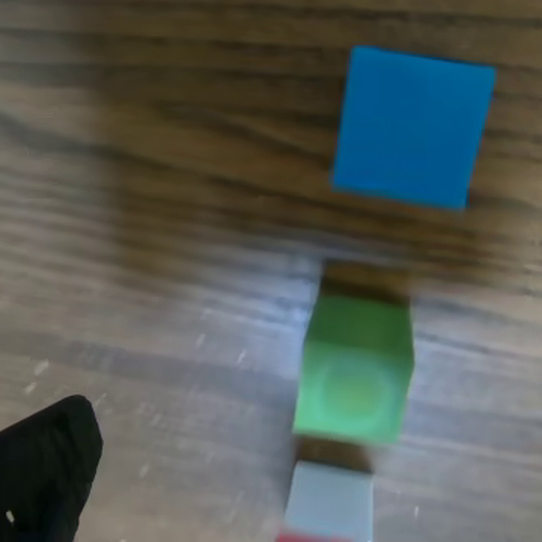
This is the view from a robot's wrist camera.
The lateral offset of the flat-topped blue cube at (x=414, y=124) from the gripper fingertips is 1.3 cm to the right.
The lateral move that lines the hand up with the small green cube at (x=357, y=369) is 0.4 cm to the right.
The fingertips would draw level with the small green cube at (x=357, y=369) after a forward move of 1.6 cm.
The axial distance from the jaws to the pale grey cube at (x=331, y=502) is 1.9 cm.
